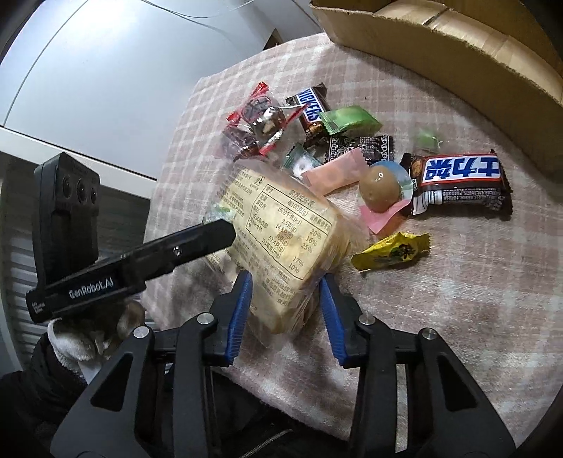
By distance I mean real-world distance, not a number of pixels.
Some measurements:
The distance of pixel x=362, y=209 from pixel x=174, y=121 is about 16.6 in.
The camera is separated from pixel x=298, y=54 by 8.2 in.
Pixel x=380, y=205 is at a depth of 4.9 in.
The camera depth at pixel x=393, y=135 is 5.3 in.
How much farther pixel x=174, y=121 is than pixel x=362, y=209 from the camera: 9.3 in.
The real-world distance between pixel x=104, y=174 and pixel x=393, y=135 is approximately 17.1 in.
